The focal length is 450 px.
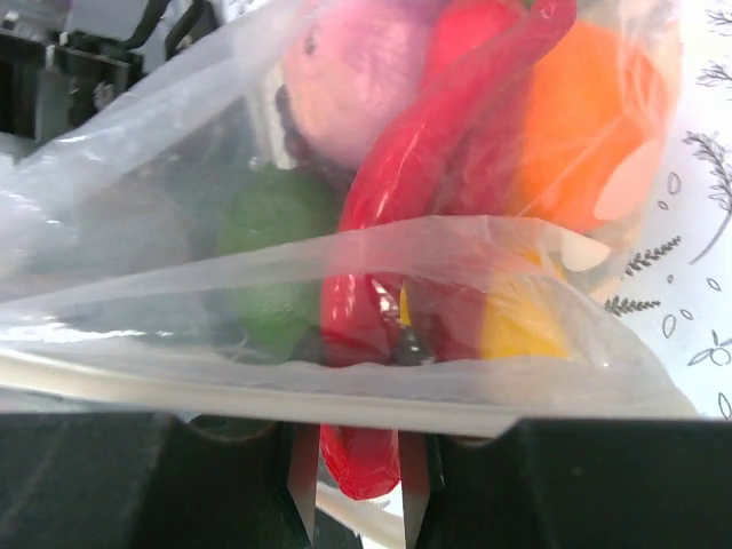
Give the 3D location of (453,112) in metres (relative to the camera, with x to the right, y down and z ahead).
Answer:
(0.022, -0.042, 0.113)

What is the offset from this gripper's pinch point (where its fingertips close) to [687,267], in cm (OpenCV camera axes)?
(13.4, -2.4, 3.4)

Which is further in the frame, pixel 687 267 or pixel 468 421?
pixel 687 267

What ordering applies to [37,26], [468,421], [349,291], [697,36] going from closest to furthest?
[468,421]
[349,291]
[697,36]
[37,26]

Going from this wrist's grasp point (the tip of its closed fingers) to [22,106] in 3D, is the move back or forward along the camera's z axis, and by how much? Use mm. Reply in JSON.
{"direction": "forward", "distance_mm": 103}

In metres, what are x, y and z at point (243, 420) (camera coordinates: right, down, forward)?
(-0.020, 0.023, 0.074)

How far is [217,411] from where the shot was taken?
7.6 cm

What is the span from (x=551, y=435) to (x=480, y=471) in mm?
15

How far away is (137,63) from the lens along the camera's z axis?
286 mm

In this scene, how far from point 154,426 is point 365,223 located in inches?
3.16

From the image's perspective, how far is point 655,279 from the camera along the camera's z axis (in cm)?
19.1

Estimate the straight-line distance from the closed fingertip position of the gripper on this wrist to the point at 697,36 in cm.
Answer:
17.5

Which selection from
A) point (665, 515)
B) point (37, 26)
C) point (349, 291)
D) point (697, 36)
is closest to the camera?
point (665, 515)

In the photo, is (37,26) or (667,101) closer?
(667,101)

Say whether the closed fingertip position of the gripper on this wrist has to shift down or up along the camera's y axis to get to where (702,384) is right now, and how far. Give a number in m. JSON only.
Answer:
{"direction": "down", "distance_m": 0.025}

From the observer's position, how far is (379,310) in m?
0.111

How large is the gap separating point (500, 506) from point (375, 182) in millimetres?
83

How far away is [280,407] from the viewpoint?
0.264ft

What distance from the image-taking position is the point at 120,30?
0.448 m

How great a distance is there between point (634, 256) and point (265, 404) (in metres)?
0.179

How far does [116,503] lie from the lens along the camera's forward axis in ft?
0.099

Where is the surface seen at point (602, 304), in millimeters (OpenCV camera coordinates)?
(105, 11, 199)

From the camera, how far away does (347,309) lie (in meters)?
0.110

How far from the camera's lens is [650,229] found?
0.190 metres

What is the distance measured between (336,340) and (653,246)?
0.154 m

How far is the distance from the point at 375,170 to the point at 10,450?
0.091 meters

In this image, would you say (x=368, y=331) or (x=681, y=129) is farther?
(x=681, y=129)
